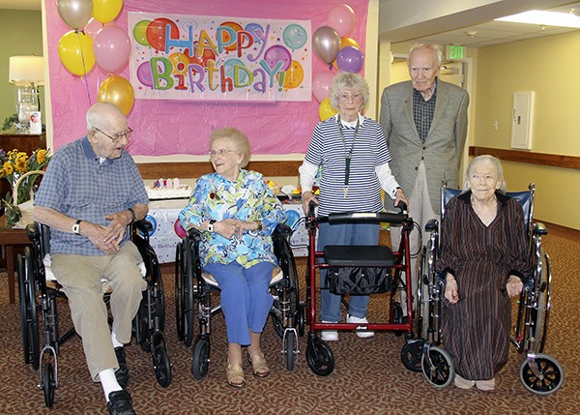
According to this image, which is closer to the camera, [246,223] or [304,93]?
[246,223]

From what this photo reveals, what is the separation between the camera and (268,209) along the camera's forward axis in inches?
117

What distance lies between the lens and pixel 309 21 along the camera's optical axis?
5.38 metres

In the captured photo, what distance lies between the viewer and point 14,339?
3.33 metres

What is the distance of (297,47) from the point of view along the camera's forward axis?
537 cm

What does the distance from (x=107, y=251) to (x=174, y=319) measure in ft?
3.50

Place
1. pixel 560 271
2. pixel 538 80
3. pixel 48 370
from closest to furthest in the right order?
pixel 48 370 < pixel 560 271 < pixel 538 80

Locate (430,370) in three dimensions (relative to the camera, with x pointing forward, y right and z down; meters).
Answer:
(2.77, 0.62, 0.72)

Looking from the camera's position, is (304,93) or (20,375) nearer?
(20,375)

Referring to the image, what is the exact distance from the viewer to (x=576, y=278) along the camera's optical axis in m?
4.75

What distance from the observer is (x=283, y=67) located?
5359 mm

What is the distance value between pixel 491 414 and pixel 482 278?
56 centimetres

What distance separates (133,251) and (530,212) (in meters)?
1.84

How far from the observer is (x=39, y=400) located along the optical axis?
264 cm

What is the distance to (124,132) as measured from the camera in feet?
9.09

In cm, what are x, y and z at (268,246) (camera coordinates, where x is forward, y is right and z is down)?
(296, -10, 18)

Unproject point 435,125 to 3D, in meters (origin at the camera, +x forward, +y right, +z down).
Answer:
(3.32, 0.77, -0.43)

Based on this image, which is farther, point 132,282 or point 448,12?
point 448,12

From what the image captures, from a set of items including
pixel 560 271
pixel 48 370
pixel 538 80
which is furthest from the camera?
pixel 538 80

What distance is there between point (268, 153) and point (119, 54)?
5.11ft

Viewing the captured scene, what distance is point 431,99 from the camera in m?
3.37

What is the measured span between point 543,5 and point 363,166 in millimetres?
2591

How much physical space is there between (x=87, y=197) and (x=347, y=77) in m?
1.36
